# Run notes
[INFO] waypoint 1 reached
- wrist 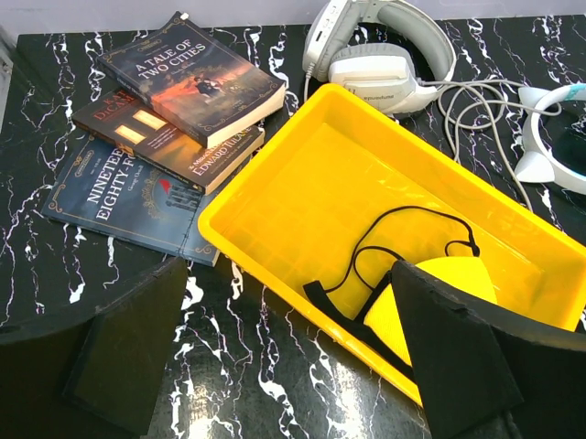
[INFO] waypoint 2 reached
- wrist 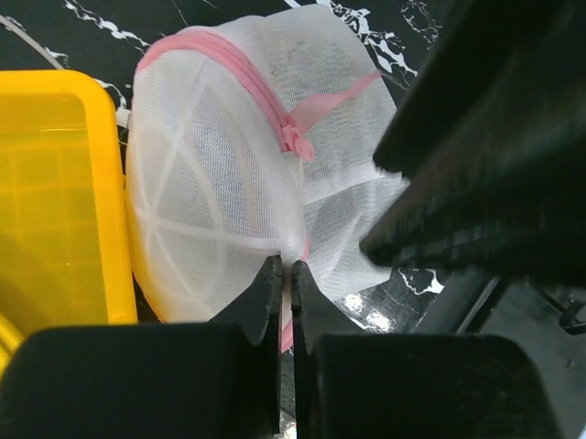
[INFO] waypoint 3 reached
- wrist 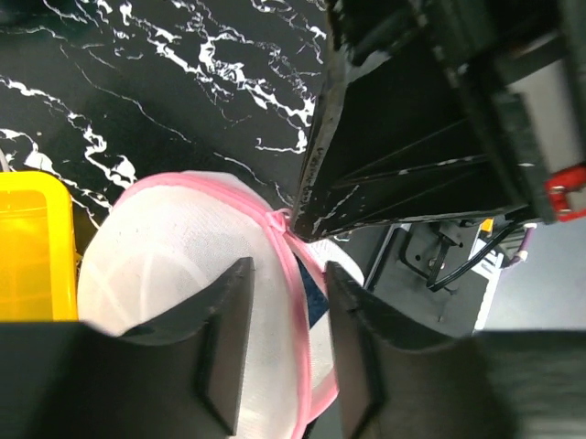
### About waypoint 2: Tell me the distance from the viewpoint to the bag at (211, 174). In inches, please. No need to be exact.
Relative to the camera, the bag at (211, 174) sits at a depth of 6 inches.

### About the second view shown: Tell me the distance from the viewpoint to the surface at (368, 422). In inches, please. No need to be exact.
From the lens, the surface at (368, 422) is about 1 inch away.

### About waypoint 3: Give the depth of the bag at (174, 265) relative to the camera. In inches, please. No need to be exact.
The depth of the bag at (174, 265) is 6 inches.

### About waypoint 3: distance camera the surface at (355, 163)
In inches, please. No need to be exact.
The surface at (355, 163) sits 4 inches from the camera.

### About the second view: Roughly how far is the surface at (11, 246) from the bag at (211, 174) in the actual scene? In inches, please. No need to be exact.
The surface at (11, 246) and the bag at (211, 174) are 7 inches apart.

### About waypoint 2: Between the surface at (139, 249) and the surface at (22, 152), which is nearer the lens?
For the surface at (22, 152) versus the surface at (139, 249), closer to the camera is the surface at (139, 249).

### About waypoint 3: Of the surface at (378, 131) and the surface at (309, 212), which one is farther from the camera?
Seen from the camera, of the surface at (309, 212) and the surface at (378, 131) the further one is the surface at (309, 212).

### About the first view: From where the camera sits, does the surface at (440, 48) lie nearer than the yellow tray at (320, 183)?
No

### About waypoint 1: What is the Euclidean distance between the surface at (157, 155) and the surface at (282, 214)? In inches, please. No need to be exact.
The distance of the surface at (157, 155) from the surface at (282, 214) is about 6 inches.

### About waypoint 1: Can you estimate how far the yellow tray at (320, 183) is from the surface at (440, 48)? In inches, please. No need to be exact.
The distance from the surface at (440, 48) to the yellow tray at (320, 183) is 11 inches.

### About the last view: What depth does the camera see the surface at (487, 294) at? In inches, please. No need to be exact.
Seen from the camera, the surface at (487, 294) lies at a depth of 15 inches.

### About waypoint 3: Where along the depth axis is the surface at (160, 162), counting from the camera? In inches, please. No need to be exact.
The range from the camera to the surface at (160, 162) is 12 inches.

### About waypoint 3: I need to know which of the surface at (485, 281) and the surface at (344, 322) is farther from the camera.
Between the surface at (344, 322) and the surface at (485, 281), the one that lies farther from the camera is the surface at (485, 281).

